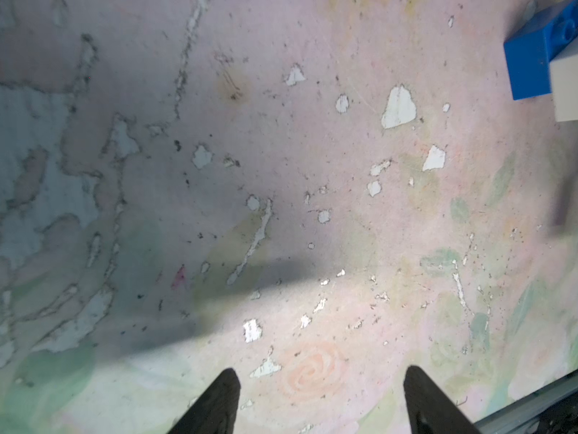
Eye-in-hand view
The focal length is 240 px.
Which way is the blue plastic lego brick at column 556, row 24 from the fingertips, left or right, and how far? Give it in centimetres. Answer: right by 11.5
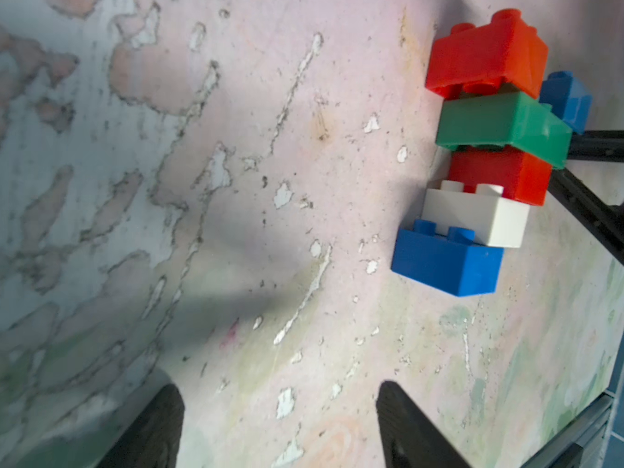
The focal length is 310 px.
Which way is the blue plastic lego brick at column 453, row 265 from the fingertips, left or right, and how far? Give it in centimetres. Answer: right by 7.1
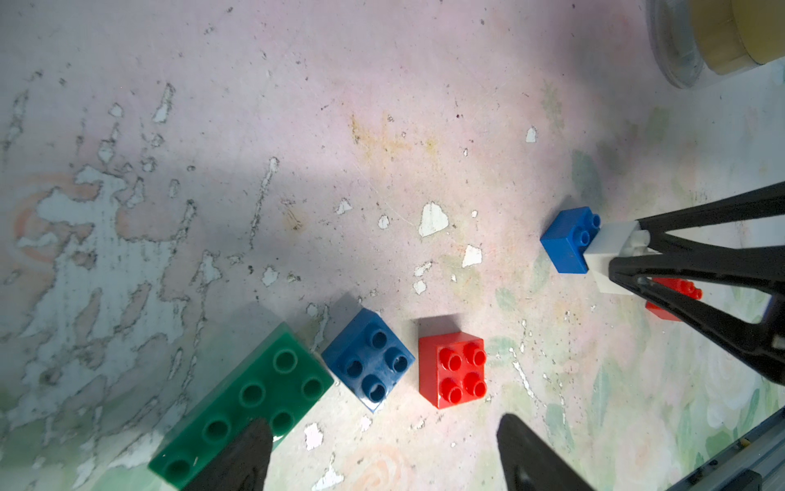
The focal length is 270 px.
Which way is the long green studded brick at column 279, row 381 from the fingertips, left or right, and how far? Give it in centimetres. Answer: left by 4.1
